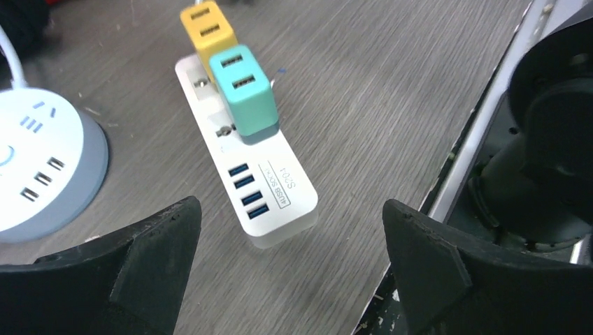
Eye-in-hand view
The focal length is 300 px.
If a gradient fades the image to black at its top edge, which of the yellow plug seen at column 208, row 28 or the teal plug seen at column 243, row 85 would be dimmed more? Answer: the yellow plug
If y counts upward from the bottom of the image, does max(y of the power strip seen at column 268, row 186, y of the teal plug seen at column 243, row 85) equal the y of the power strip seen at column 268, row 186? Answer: no
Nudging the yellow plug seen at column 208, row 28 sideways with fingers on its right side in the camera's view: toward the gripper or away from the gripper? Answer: away from the gripper
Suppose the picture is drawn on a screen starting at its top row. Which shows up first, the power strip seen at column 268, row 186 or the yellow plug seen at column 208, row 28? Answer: the yellow plug
